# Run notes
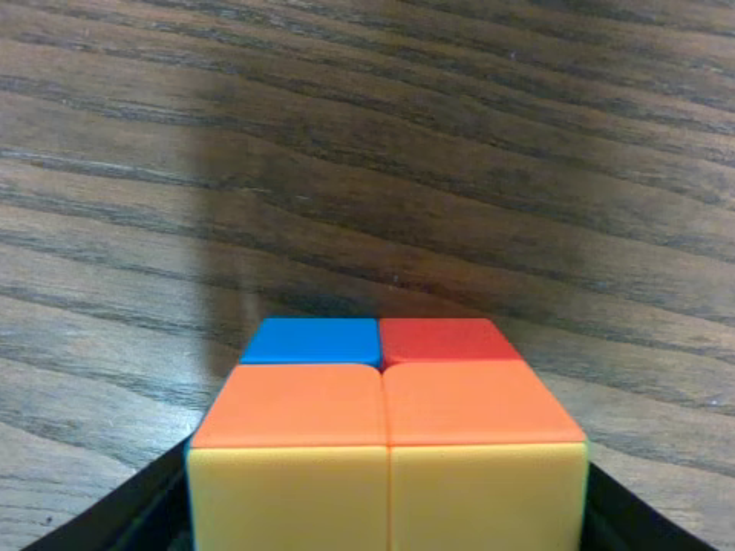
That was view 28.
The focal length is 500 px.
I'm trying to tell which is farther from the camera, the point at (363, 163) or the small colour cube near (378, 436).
The point at (363, 163).
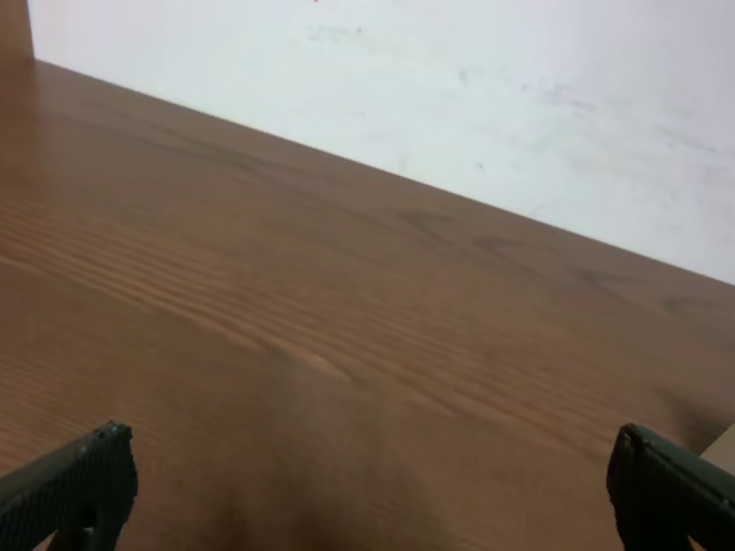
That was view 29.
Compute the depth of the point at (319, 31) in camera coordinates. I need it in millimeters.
Approx. 551 mm.
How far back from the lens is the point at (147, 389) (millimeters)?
Approx. 285 mm.
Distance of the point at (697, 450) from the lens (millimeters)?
Approx. 356 mm.
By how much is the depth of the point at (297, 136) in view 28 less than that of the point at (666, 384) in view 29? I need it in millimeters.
312 mm.
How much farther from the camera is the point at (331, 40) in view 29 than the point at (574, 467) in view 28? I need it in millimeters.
487 mm.
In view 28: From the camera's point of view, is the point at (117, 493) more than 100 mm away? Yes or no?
No.
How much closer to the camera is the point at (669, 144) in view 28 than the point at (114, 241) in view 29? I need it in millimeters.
282 mm.
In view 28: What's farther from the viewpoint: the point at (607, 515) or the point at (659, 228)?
The point at (659, 228).
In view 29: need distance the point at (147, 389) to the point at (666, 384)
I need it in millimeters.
Approx. 397 mm.
